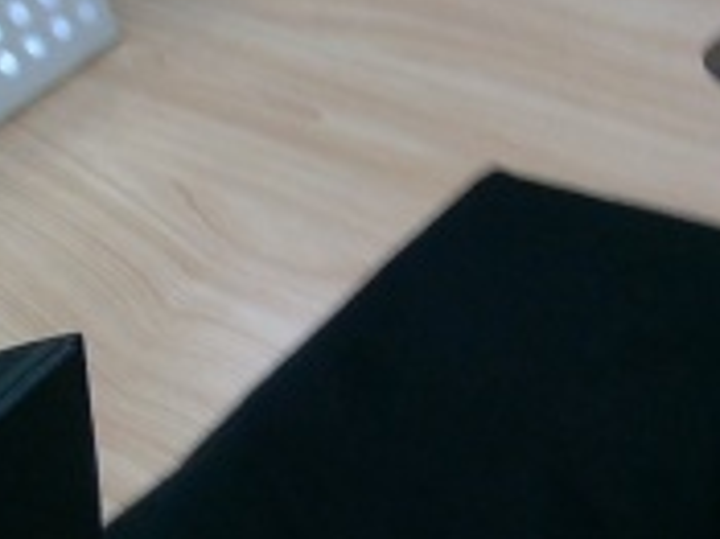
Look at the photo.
<question>Estimate how far from the lens the black cloth at pixel [528, 504] is. I need it in cm. No need to be exact.</question>
<answer>21</answer>
<question>Depth comparison between the surface at [623, 166] and the surface at [34, 14]: which is farther?</question>
<answer>surface at [34, 14]</answer>
<question>From this vantage point, how far off is the surface at [146, 331]? I need it in cm. No need to be exact.</question>
<answer>30</answer>
